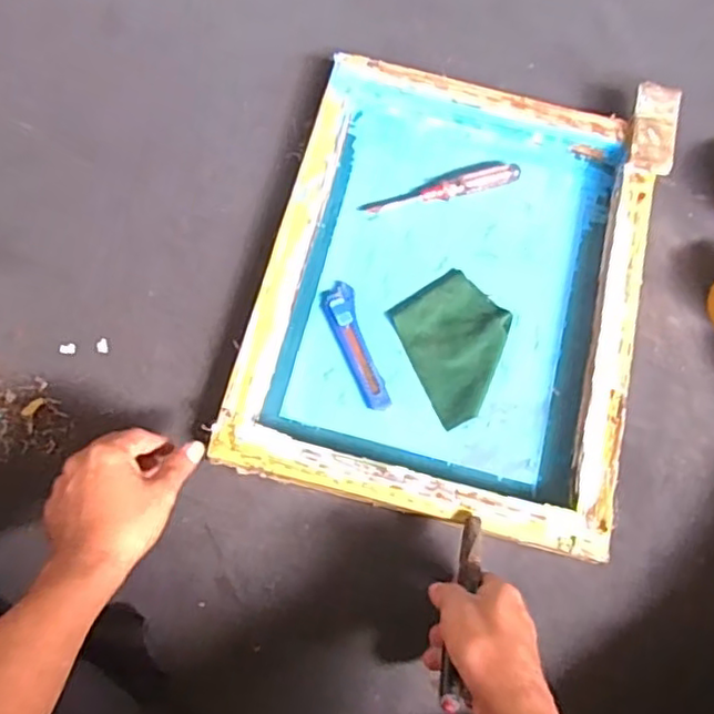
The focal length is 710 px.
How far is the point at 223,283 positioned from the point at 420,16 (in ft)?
1.30

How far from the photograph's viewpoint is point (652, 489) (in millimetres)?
658

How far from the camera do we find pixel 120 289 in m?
0.71

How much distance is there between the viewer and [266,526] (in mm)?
634

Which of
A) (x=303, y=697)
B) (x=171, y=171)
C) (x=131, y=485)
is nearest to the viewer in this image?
(x=131, y=485)

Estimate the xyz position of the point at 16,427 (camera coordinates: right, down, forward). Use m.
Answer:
(-0.309, 0.064, 0.643)

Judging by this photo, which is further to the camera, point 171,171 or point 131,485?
point 171,171

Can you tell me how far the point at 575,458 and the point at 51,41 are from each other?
707mm

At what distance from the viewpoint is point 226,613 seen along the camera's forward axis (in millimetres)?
607

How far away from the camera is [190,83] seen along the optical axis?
30.65 inches

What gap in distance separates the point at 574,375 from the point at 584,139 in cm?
25.8

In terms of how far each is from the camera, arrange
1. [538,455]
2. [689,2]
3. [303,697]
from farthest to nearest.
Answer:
[689,2]
[538,455]
[303,697]

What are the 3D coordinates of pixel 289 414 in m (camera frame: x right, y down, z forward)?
(-0.063, 0.054, 0.668)

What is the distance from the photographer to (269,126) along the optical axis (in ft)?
2.48

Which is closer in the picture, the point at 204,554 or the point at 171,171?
the point at 204,554

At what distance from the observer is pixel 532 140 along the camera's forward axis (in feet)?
2.47

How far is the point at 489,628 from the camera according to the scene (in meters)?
0.49

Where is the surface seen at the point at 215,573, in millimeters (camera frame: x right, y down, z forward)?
(-123, 188, 615)

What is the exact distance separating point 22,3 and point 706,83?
77.3 cm

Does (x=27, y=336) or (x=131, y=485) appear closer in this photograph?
(x=131, y=485)

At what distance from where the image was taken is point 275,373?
67.4cm

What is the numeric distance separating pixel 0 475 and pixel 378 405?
34.3 cm

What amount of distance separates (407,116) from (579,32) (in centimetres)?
24.3
